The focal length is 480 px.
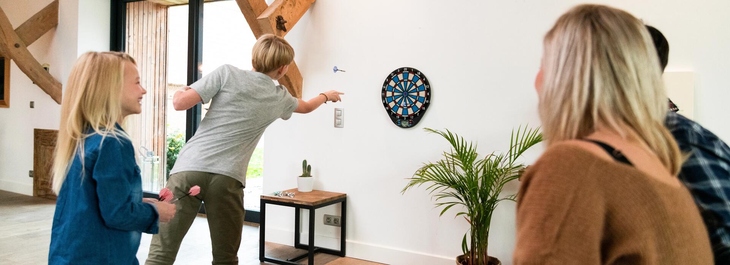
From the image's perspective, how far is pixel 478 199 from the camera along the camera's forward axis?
2.89 meters

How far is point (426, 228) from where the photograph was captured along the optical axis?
321 cm

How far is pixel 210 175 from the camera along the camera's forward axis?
2154 mm

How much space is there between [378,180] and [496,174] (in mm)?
895

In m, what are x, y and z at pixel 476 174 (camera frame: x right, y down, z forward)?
(0.64, 0.24, 2.76)

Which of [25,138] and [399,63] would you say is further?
[25,138]

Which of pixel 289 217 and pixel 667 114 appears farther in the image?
pixel 289 217

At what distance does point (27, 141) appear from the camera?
575 cm

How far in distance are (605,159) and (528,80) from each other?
7.77ft

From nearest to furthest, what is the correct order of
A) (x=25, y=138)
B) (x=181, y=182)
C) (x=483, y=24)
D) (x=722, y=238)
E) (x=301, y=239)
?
(x=722, y=238), (x=181, y=182), (x=483, y=24), (x=301, y=239), (x=25, y=138)

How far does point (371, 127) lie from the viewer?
3.42 meters

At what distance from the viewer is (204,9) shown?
15.5ft

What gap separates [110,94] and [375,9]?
230 centimetres

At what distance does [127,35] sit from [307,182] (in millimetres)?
3311

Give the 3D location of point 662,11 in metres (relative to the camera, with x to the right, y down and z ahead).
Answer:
(1.62, -0.66, 2.61)

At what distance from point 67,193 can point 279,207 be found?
8.24 ft

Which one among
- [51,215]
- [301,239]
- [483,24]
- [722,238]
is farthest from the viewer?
[51,215]

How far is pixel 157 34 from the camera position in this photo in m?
5.26

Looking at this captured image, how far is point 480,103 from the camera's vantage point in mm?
3047

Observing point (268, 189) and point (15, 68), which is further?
point (15, 68)

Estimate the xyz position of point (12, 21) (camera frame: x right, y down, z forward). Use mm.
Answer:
(-4362, -1371, 5918)

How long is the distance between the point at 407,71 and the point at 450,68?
298mm

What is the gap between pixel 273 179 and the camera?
3.85m
